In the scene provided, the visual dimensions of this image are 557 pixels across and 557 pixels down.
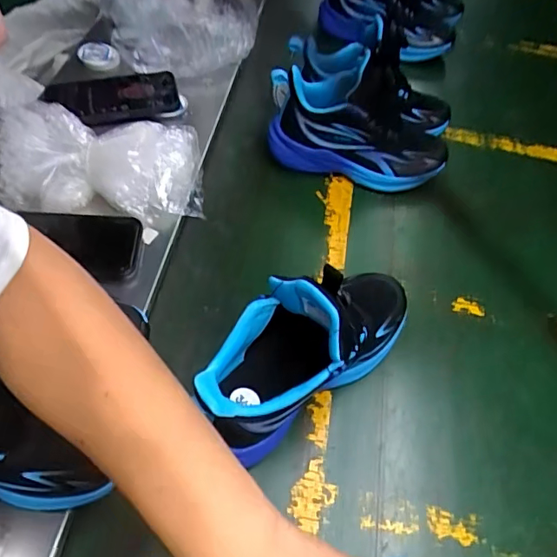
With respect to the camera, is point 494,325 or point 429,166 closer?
point 494,325

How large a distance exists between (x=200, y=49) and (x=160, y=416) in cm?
61.6

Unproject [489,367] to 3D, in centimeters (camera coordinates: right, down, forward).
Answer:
(21.7, 9.1, 51.0)

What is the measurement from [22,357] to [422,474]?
0.350m

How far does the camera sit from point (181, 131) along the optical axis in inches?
23.62

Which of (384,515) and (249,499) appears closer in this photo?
(249,499)

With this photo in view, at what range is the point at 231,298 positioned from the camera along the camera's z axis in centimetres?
52.6

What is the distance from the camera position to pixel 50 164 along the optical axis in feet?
1.696

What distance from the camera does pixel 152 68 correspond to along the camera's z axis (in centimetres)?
70.1

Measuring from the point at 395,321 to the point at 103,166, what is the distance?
0.344 m

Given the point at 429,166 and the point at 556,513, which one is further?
the point at 429,166

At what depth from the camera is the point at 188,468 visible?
0.234 m

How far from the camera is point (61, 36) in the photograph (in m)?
1.238

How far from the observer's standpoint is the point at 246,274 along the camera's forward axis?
1.800ft

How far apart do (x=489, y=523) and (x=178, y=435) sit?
0.319 m

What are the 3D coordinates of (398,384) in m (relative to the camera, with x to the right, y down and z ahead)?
(0.117, 0.104, 0.484)

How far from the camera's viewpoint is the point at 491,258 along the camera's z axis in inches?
27.36

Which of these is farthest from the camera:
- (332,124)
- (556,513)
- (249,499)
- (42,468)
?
(332,124)

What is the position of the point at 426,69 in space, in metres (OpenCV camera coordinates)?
(0.244, -0.344, 0.820)

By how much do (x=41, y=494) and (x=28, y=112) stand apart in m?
0.383

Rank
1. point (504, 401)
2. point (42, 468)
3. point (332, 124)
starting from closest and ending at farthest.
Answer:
point (42, 468), point (504, 401), point (332, 124)

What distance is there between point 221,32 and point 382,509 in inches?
25.55

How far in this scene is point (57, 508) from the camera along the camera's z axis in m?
0.365
